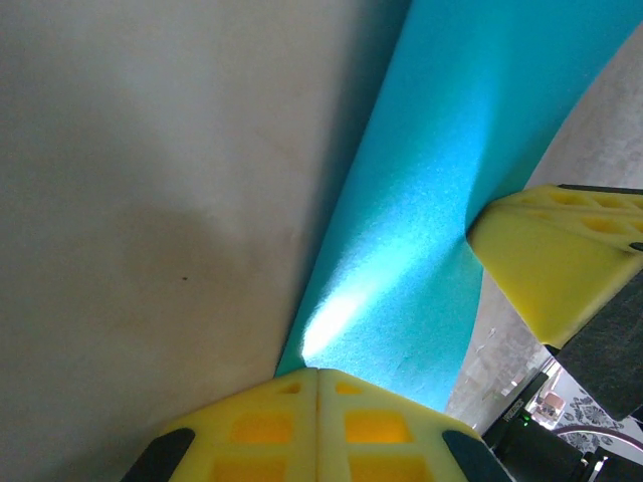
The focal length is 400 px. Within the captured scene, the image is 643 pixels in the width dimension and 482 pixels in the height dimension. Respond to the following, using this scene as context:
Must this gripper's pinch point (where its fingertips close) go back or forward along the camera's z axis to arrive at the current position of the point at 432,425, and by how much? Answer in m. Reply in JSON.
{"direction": "back", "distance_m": 0.028}

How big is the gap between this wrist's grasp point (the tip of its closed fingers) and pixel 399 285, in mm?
33

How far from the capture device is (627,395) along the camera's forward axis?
0.109m

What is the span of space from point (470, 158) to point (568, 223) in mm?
33

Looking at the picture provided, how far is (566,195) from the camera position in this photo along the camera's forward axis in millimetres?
127

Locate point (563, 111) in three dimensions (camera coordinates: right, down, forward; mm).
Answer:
(86, -46, 135)

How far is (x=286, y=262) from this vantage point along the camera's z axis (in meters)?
0.072

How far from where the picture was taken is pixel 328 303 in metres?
0.083

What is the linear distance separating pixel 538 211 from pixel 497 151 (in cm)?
2.2

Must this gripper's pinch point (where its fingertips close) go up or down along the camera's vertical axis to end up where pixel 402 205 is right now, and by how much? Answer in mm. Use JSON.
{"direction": "up", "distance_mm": 43}

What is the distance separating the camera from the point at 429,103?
0.076 m

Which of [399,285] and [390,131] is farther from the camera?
[399,285]

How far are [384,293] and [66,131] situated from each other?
77 millimetres

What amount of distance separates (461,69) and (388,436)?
7.2 centimetres

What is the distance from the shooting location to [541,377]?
44.9 cm

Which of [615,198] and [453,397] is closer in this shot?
[615,198]

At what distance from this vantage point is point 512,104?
102 millimetres

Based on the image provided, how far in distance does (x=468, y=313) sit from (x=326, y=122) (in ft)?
0.397

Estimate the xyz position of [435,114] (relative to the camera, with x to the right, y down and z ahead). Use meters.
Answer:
(0.024, -0.026, 0.080)

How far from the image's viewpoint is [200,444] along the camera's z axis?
0.198ft

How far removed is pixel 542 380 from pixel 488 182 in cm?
42.8

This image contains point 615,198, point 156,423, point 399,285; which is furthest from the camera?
point 615,198

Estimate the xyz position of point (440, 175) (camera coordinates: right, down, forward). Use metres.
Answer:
(0.030, -0.016, 0.093)

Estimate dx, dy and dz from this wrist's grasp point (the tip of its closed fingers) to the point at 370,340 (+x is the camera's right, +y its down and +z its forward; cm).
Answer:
(1.4, -0.8, 1.2)

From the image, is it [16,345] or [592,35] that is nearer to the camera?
[16,345]

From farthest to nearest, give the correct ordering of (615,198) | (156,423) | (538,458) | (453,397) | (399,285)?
(538,458)
(453,397)
(615,198)
(399,285)
(156,423)

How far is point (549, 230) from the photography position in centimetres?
10.4
